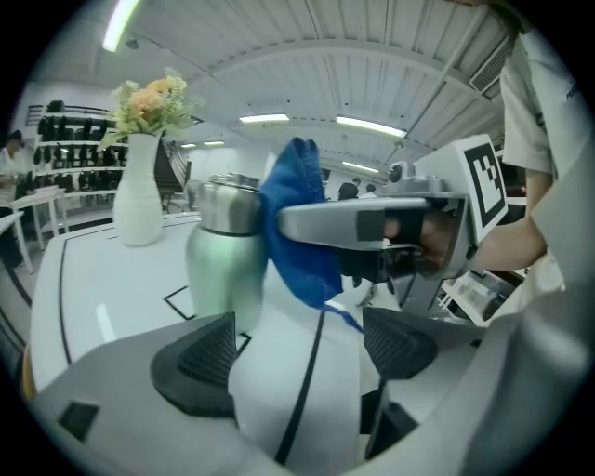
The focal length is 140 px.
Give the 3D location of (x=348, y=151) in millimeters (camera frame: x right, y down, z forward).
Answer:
(1509, -2766, 3771)

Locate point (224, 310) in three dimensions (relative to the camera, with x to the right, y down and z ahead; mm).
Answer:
(-61, 57, 99)

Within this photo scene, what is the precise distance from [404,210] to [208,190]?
0.14 metres

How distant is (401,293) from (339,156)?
16.839 ft

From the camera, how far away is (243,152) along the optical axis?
158.81 inches

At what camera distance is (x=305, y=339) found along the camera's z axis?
13.4cm

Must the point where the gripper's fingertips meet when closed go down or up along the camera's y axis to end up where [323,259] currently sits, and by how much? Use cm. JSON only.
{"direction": "up", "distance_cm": 3.6}

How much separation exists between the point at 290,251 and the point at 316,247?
0.02m

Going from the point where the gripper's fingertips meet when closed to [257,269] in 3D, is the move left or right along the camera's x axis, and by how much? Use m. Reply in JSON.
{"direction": "left", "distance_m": 0.041}

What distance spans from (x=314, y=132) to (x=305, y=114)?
724mm

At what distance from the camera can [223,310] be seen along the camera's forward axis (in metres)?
0.10

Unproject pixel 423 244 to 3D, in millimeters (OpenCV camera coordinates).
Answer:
(111, 3, 101)

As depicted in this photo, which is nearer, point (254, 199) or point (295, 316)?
point (254, 199)

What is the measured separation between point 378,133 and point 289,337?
366.4cm

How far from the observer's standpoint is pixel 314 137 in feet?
11.21

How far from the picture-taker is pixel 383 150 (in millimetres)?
2991

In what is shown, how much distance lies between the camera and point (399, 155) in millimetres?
2918

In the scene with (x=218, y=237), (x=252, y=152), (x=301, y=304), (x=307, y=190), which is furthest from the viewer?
(x=252, y=152)

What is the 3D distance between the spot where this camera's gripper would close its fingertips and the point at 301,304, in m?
0.09

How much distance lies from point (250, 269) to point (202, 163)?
602.8 centimetres

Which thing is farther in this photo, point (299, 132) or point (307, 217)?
point (299, 132)

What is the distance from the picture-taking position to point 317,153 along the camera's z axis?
11.4 centimetres

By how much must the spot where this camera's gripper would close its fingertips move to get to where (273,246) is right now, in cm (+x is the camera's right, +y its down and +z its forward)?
(-3.1, -4.8, 1.5)

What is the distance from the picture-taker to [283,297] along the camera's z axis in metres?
0.19

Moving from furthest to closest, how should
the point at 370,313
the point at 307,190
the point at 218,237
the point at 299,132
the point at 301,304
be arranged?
the point at 299,132 → the point at 301,304 → the point at 307,190 → the point at 218,237 → the point at 370,313

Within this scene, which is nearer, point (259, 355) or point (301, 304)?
point (259, 355)

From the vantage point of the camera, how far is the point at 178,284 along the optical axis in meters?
0.15
